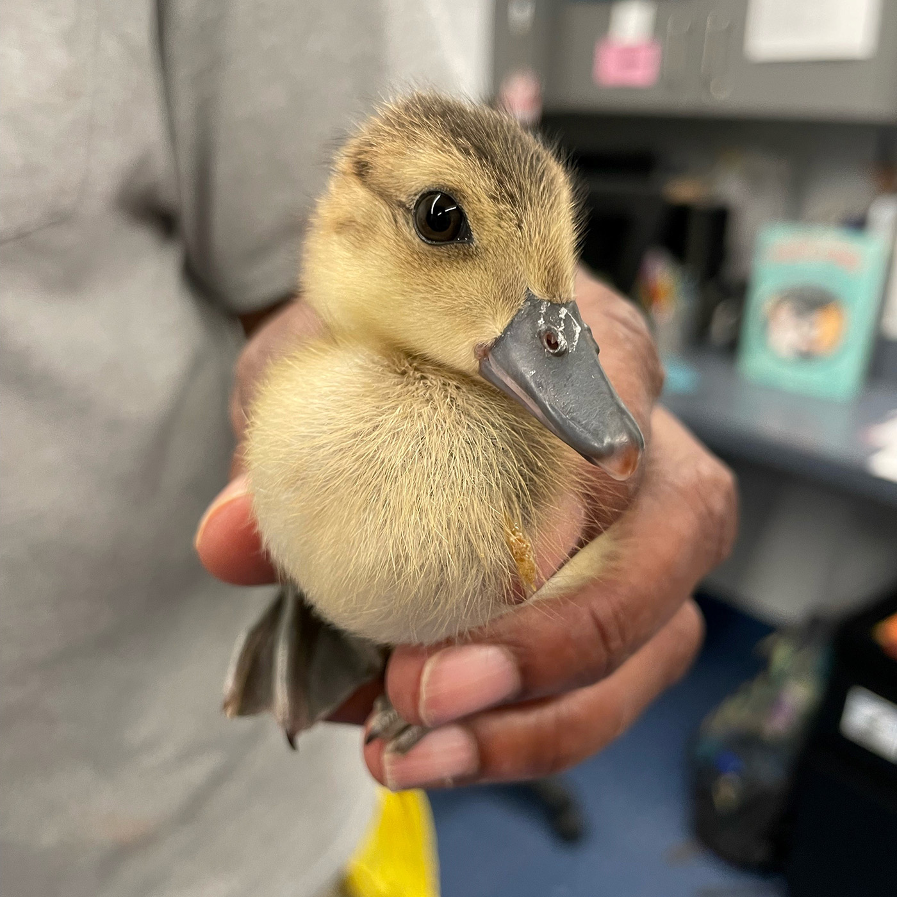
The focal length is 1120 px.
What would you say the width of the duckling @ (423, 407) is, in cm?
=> 6.4 centimetres.
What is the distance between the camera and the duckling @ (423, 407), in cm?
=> 18.9 centimetres.
